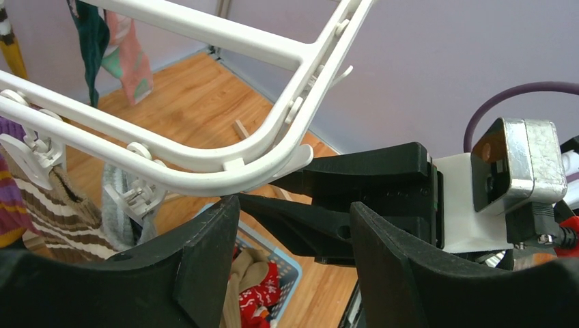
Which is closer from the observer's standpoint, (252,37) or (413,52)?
(252,37)

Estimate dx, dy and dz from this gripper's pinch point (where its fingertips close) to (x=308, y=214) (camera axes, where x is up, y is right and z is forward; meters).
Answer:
(-0.010, 0.009, 0.028)

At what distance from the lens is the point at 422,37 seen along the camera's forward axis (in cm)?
63.9

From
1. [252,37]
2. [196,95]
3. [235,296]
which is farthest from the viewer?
[196,95]

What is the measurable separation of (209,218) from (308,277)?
543 mm

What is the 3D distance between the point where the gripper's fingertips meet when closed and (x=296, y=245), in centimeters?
7.4

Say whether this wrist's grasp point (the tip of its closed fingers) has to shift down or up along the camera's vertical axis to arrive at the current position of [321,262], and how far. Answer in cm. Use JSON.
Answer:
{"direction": "down", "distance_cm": 5.0}

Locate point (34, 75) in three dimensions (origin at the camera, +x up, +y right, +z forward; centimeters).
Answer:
(16.4, -46.8, 52.3)

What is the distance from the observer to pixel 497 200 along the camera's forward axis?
0.458 ft

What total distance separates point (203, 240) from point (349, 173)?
110 millimetres

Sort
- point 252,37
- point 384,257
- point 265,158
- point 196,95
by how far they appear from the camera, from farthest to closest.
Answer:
point 196,95 > point 252,37 > point 265,158 > point 384,257

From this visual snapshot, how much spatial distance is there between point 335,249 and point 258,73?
2.699 ft

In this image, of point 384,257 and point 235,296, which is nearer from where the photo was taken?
point 384,257

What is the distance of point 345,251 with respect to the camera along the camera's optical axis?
18.7 cm

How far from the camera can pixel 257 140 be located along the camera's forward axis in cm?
12.8

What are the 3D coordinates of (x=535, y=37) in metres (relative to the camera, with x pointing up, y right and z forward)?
(0.241, 0.449, 0.543)

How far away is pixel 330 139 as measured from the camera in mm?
907

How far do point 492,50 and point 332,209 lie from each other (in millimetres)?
589

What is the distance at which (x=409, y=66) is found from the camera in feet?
2.258

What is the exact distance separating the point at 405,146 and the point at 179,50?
2.627 feet

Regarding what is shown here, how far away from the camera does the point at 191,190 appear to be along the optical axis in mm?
115

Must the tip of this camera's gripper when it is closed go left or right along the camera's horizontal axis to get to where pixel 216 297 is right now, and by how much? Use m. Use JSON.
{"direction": "left", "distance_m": 0.028}

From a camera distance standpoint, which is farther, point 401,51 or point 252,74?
point 252,74

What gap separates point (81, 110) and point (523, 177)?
19.8 cm

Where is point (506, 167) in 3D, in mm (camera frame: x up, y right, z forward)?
(0, 97, 134)

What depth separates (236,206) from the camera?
0.140 m

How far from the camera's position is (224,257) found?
11.8 centimetres
